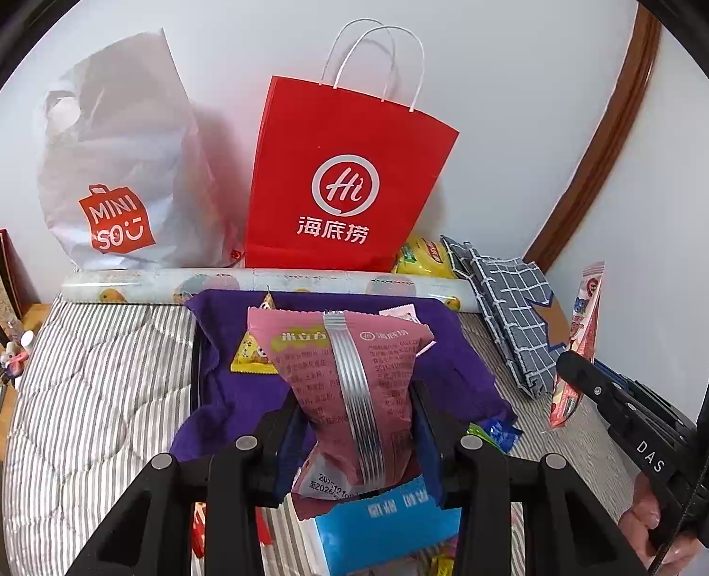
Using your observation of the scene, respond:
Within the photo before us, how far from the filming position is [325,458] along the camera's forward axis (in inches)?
3.53

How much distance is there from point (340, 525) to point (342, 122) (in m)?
0.368

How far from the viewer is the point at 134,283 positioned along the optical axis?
0.273m

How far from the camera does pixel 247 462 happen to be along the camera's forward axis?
2.47 inches

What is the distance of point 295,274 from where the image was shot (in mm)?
356

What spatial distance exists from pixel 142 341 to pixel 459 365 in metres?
0.389

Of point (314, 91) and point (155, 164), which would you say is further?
point (314, 91)

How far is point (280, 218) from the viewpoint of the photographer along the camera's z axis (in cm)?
35.7

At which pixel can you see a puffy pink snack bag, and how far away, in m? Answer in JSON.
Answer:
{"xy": [346, 387], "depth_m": 0.093}

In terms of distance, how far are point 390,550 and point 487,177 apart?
0.589m

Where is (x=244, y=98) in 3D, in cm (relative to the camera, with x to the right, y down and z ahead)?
(-14.7, -26.2, 31.6)

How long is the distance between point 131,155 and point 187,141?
2.57 inches

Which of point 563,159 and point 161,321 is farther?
point 563,159

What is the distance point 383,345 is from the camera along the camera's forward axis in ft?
0.351

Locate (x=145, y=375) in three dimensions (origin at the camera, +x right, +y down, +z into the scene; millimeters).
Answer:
(-214, 84, 232)

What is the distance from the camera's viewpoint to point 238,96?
1.019ft

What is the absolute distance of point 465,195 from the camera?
0.523m

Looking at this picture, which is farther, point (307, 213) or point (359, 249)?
point (359, 249)
